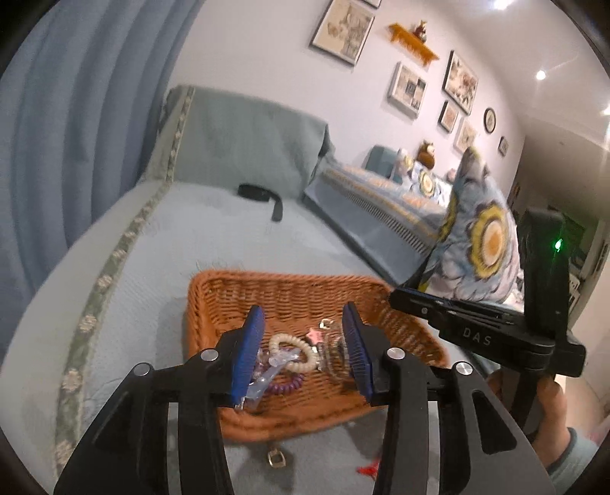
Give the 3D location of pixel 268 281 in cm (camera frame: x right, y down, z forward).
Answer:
(-4.5, 3.6, 28.7)

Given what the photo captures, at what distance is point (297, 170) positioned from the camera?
3.453 ft

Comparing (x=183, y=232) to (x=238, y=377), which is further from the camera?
(x=183, y=232)

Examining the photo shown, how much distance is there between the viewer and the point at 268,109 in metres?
0.920

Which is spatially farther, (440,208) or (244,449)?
(440,208)

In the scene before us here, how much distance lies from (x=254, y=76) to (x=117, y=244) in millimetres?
1042

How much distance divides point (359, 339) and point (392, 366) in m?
0.024

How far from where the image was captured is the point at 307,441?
0.166 meters

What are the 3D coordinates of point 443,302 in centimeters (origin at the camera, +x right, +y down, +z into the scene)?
(11.3, 4.1, 16.5)

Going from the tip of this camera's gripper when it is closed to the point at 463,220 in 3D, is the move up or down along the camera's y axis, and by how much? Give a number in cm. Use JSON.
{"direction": "up", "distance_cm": 10.3}

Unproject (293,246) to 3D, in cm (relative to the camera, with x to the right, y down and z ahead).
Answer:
(-2.6, -1.4, 56.3)

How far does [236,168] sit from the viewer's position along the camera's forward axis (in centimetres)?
93.7

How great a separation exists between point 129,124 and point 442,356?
1011mm

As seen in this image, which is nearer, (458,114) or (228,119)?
(228,119)

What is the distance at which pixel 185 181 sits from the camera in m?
0.861

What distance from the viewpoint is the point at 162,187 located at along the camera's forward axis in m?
0.726

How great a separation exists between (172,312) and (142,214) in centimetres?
36.8

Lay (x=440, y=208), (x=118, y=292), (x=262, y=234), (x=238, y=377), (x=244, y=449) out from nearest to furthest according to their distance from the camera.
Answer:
(x=238, y=377)
(x=244, y=449)
(x=118, y=292)
(x=262, y=234)
(x=440, y=208)

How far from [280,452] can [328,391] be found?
0.285 ft

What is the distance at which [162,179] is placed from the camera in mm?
809

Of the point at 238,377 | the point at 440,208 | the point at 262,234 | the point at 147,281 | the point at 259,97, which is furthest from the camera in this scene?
the point at 259,97

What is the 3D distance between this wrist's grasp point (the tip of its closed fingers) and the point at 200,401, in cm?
8.1

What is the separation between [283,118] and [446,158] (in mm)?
1448

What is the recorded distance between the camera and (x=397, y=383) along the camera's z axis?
6.5 centimetres

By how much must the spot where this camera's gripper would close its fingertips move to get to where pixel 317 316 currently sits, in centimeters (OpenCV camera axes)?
(1.9, 5.7, 19.4)

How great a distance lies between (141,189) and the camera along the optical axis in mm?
655

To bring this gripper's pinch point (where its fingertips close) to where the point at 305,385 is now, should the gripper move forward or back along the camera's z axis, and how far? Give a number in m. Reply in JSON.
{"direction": "forward", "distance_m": 0.086}
